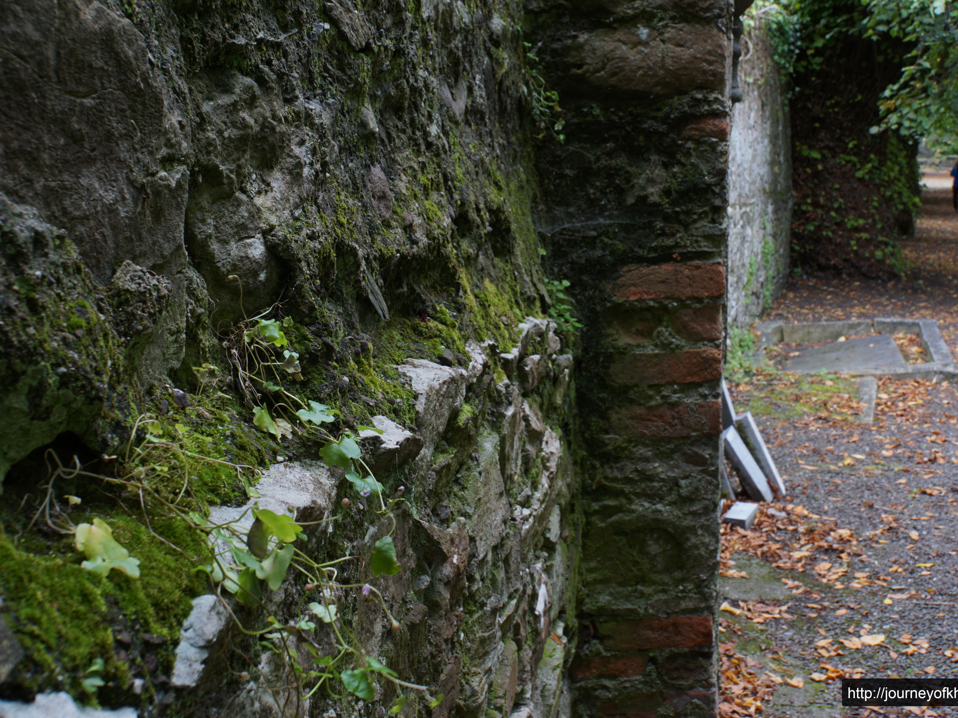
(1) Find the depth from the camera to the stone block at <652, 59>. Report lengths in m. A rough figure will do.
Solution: Around 2.16 metres
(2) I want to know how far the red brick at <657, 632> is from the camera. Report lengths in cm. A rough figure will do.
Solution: Around 233 centimetres
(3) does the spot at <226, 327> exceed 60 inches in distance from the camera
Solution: No
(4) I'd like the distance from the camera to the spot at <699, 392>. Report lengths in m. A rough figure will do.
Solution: Around 2.27 metres
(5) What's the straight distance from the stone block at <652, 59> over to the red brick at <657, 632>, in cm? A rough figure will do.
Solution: Around 122 centimetres
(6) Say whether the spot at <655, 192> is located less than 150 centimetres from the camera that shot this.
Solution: No
